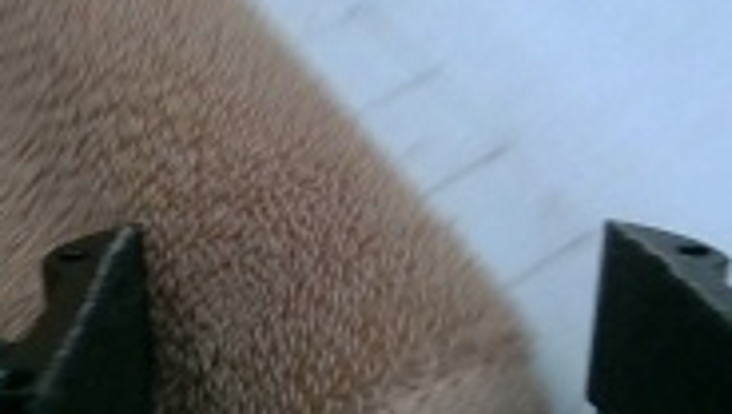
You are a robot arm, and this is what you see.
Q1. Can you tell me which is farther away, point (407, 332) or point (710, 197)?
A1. Point (710, 197).

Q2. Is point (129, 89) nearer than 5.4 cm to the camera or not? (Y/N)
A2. N.

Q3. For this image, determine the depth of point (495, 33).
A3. 15.1 cm.

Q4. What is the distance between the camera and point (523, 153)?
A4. 13.8 cm.

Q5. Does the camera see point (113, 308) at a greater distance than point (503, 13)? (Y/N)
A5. N.

